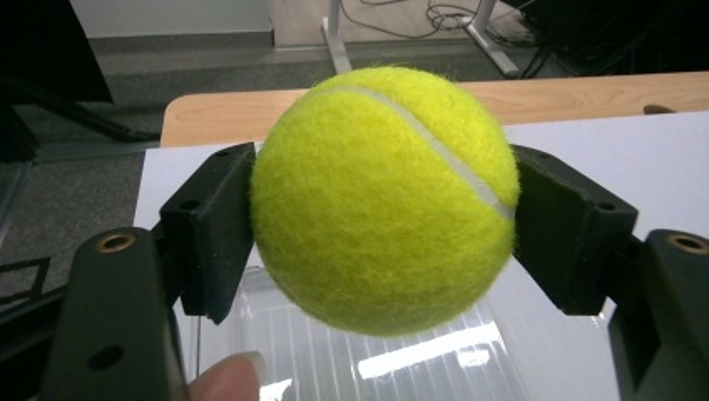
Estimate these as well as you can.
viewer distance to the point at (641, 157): 34 centimeters.
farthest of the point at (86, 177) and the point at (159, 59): The point at (159, 59).
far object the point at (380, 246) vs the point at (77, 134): The point at (77, 134).
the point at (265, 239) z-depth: 9 centimeters.
